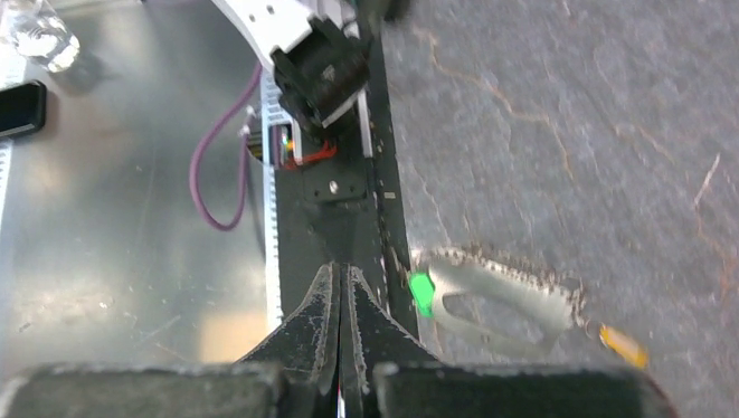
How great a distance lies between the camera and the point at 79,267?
0.54 metres

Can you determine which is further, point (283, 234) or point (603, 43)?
point (603, 43)

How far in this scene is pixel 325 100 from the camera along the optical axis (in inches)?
17.27

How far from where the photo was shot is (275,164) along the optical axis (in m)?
0.56

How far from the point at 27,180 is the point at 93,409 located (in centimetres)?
69.6

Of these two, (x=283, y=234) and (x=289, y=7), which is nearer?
(x=289, y=7)

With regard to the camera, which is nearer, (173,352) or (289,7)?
(289,7)

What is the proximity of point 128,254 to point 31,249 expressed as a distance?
0.13m

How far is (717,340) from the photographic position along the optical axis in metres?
0.46

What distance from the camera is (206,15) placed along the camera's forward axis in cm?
64.5

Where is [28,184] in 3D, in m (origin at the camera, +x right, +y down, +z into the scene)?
(-0.430, -0.030, 0.585)

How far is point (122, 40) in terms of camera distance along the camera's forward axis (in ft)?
2.12

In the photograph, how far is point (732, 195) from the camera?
50.2cm

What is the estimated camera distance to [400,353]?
0.08 m

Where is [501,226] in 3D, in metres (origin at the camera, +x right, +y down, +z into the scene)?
(0.138, 0.019, 0.514)

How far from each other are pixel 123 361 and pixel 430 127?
42.6 centimetres

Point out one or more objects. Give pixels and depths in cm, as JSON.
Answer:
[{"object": "yellow key", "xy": [623, 342], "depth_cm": 46.5}]

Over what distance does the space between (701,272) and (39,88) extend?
80.2cm
